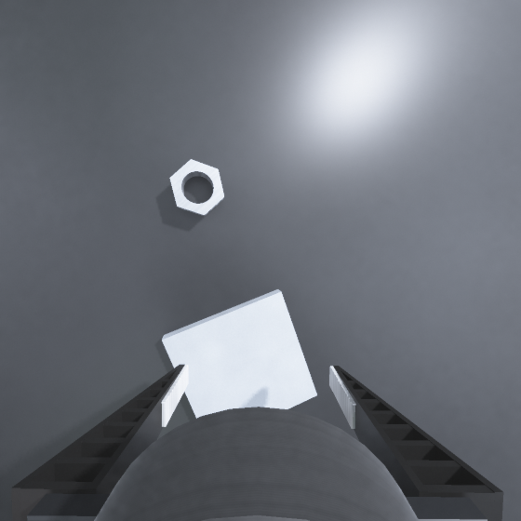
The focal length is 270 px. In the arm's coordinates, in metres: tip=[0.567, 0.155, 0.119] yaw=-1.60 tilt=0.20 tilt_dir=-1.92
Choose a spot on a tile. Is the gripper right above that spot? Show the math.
Tile: at (243, 358)
Where the gripper would land: (248, 345)
Offset right in the picture: about -0.003 m
Offset up in the picture: about -0.008 m
Picture right, in the arm's axes = (cos(yaw), sin(yaw)) = (cos(-1.60), sin(-1.60)) = (-0.029, -1.000)
Picture up, in the arm's axes = (-sin(yaw), cos(yaw)) = (1.000, -0.029)
Move = offset right * picture right + offset up * picture up = -0.003 * (-0.029, -1.000) + (-0.008) * (1.000, -0.029) = (-0.008, 0.003) m
Target = tip + move = (0.567, 0.155) + (-0.008, 0.003) = (0.559, 0.158) m
Distance to move = sqrt((-0.008)^2 + 0.003^2) = 0.009 m
Lined up (within 0.02 m)? 0.009 < 0.02, so yes
